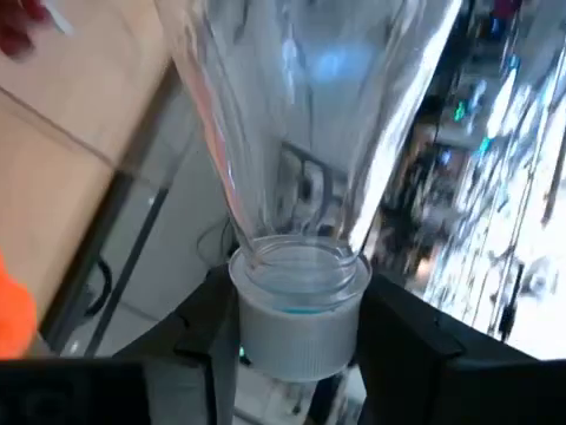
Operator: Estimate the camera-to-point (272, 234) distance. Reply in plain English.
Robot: Point (272, 234) sits 8.4 centimeters from the camera.
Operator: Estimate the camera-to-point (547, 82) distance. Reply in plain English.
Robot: Point (547, 82) sits 329.5 centimeters from the camera.
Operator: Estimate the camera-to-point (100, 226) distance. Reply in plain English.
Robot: Point (100, 226) sits 42.8 centimeters from the camera.
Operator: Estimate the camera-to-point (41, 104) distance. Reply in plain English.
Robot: Point (41, 104) sits 33.9 centimeters from the camera.
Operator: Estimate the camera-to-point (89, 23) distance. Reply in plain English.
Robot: Point (89, 23) sits 36.0 centimeters from the camera.
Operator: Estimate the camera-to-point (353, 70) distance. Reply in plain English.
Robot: Point (353, 70) sits 7.2 centimeters from the camera.
